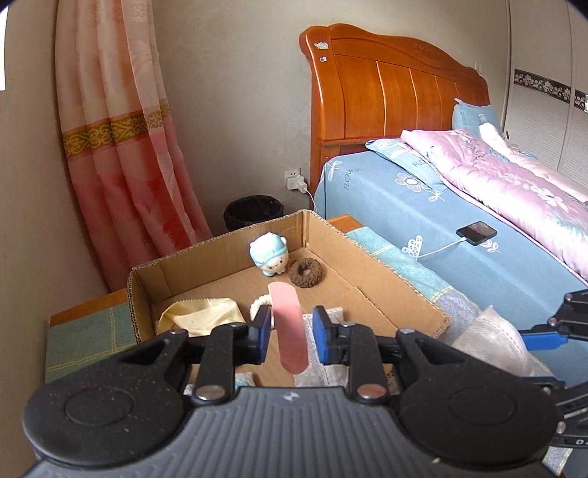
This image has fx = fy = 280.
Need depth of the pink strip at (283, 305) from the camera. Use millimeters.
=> 156 mm.
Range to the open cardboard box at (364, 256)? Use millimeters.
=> 303 mm.
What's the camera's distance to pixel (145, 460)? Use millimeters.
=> 34 mm.
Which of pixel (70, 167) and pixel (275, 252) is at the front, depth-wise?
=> Pixel (275, 252).
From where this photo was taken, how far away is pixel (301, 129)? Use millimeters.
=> 1210 mm.
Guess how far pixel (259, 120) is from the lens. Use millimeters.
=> 1095 mm.
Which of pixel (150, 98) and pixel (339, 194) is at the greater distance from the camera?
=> Pixel (339, 194).
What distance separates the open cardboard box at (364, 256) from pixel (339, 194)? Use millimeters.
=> 826 mm.
